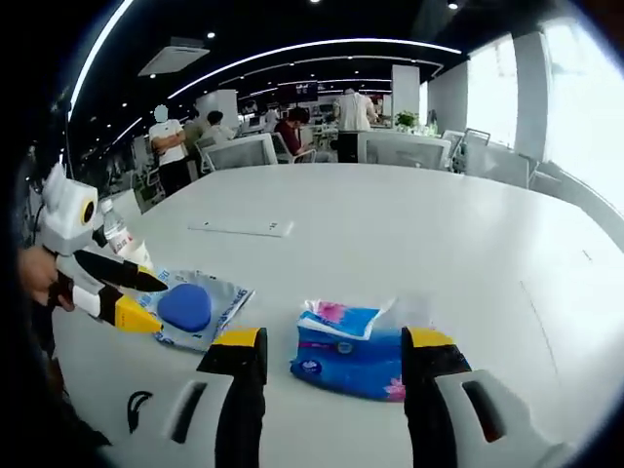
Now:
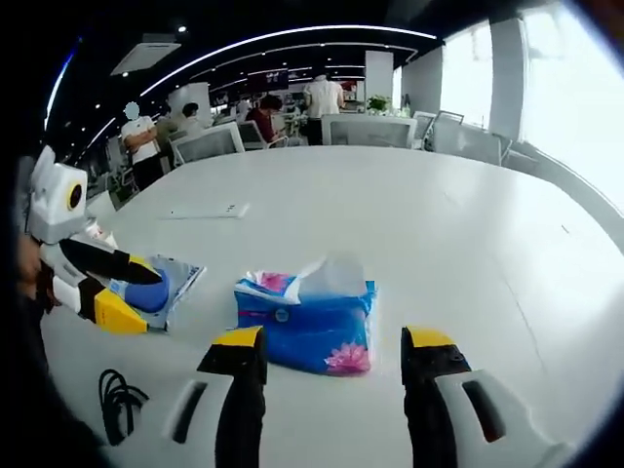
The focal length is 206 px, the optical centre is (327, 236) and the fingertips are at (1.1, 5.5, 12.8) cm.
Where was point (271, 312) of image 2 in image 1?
[334, 344]
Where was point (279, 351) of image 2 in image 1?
[338, 379]
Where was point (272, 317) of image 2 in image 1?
[334, 348]
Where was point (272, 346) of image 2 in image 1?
[331, 375]
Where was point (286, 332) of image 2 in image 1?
[347, 363]
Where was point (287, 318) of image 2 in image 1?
[350, 350]
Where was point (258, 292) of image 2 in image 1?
[323, 325]
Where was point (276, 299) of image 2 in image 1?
[341, 333]
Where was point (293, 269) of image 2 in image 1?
[345, 296]
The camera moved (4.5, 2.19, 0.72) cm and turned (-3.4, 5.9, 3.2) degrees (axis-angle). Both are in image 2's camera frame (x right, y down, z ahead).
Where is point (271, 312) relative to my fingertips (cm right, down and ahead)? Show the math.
Same point in image 1: (334, 344)
Lens distortion: too large to triangulate
Depth ≈ 17.7 cm
Right of the camera ≈ -5.2 cm
Down from the camera ≈ 7.0 cm
Offset = (right, down, depth) - fingertips = (-5.2, 7.0, 17.7) - (1.1, 5.5, 12.8) = (-6.3, 1.5, 4.9) cm
Between the fingers? no
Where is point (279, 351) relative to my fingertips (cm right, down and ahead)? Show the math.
Same point in image 1: (338, 379)
Lens distortion: too large to triangulate
Depth ≈ 16.3 cm
Right of the camera ≈ -4.4 cm
Down from the camera ≈ 10.5 cm
Offset = (right, down, depth) - fingertips = (-4.4, 10.5, 16.3) - (1.1, 5.5, 12.8) = (-5.5, 5.0, 3.5) cm
Between the fingers? no
